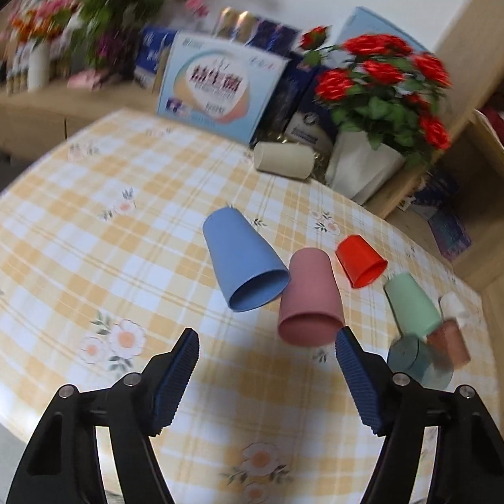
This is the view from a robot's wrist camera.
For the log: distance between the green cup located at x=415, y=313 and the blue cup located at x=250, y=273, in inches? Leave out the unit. 10.7
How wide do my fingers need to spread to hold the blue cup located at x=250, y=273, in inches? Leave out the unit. 2.5
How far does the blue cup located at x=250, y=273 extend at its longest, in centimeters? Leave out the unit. 12.2
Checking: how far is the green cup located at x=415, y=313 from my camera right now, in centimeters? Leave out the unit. 32.5
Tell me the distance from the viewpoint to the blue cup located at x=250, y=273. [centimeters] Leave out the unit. 22.4
